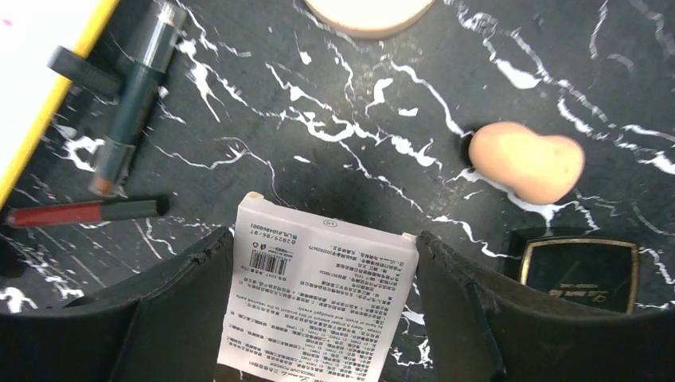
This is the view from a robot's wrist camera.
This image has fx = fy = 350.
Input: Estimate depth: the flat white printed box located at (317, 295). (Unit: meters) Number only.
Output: 0.14
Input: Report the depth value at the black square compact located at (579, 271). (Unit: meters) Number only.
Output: 0.19
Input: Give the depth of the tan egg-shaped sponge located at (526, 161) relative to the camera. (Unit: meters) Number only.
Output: 0.17
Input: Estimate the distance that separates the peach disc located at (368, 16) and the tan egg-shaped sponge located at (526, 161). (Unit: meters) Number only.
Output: 0.11
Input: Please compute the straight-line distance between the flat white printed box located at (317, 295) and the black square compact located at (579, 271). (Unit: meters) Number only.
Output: 0.16
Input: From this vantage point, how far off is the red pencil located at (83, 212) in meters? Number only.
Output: 0.22
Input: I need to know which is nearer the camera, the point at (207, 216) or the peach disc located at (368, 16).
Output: peach disc located at (368, 16)
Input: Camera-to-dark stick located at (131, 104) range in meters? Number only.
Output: 0.20
